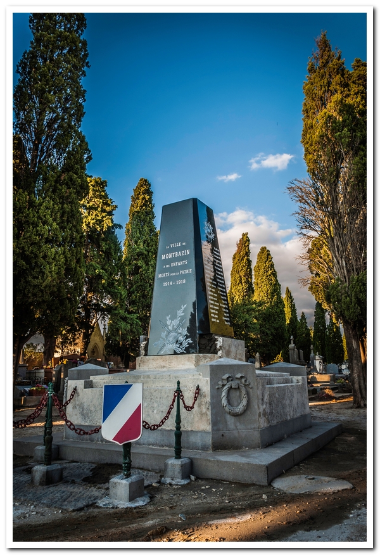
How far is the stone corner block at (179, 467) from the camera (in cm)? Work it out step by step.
Endpoints: (164, 468), (192, 468)
Actual size ≈ 31.6 cm
Apparent size = 192 - 164 = 28 px
Focal length ≈ 380 px
Depth = focal length · actual size / apparent size = 380 · 31.6 / 28 = 428.9 cm
